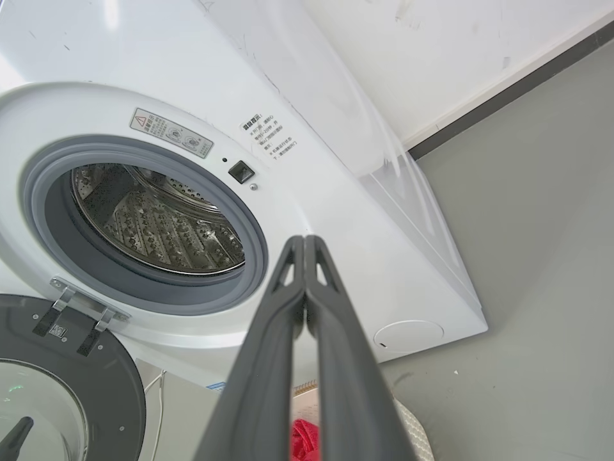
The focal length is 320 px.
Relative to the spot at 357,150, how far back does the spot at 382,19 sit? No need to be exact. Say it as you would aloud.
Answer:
thirty-four centimetres
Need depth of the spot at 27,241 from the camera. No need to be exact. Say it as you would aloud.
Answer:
forty-six centimetres
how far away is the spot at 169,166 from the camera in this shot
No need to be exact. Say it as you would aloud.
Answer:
thirty-five centimetres
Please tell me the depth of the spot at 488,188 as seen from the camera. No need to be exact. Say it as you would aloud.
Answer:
seventy-three centimetres
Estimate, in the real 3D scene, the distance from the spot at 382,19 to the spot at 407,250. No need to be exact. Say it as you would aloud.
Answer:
sixty-three centimetres
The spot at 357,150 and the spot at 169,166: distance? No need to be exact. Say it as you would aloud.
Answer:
twenty-three centimetres
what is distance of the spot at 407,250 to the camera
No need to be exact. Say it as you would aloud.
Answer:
forty centimetres
